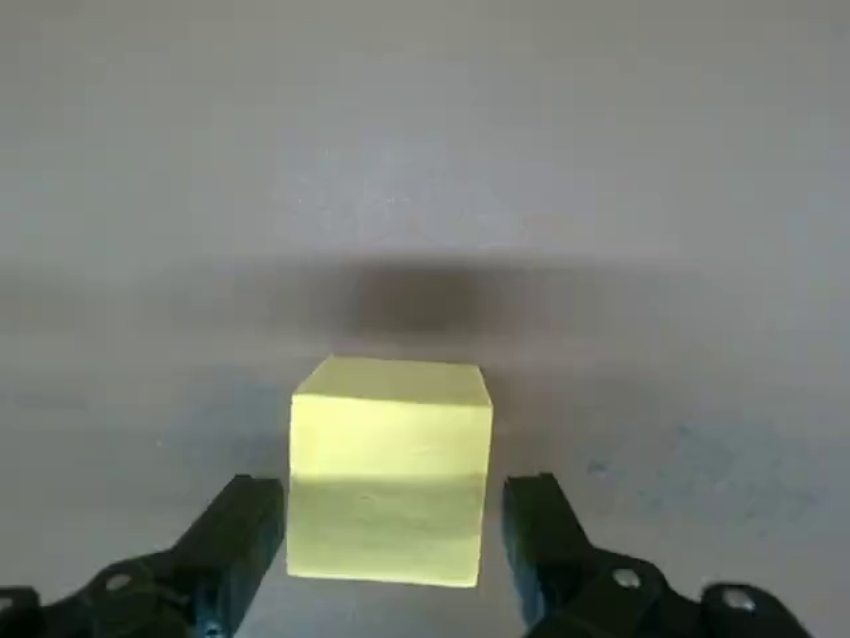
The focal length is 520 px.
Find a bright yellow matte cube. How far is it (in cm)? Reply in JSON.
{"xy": [391, 435], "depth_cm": 15.5}
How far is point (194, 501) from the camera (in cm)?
22.2
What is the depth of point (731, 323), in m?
0.212
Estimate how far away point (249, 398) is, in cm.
21.6
